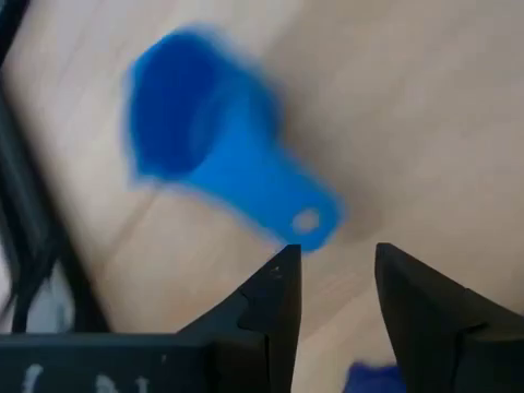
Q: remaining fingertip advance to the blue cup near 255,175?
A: 0.049 meters.
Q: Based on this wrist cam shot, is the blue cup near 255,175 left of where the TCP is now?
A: Yes.
